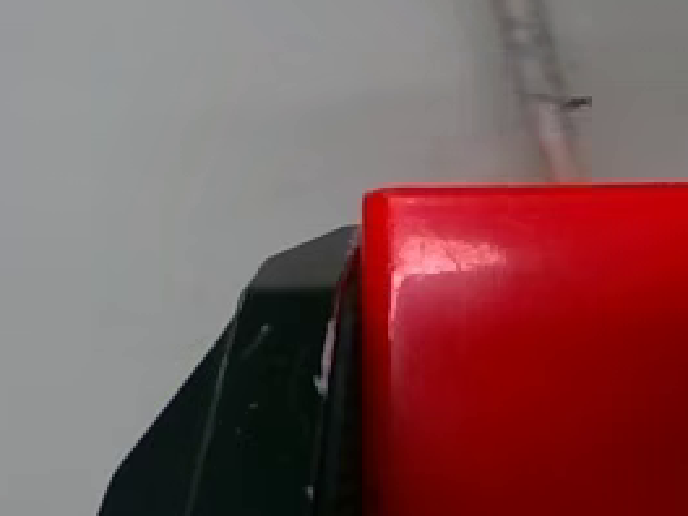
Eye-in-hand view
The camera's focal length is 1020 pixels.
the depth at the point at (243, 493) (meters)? 0.063 m
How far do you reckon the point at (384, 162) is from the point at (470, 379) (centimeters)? 4.0 cm
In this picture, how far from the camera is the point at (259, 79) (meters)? 0.119 m
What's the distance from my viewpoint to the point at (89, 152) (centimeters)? 12.0 cm
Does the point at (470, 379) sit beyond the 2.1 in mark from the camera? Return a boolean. True
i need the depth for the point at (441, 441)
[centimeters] 7.9 cm
